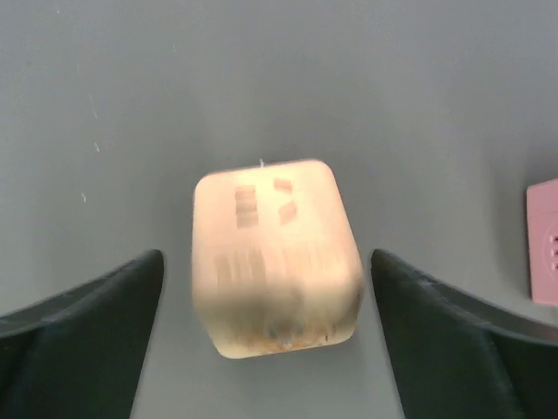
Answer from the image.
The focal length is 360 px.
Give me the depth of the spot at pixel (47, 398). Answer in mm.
Looks like 71 millimeters.
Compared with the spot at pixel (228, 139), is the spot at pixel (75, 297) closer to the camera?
Yep
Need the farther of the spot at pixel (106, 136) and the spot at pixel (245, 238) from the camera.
I'd go with the spot at pixel (106, 136).
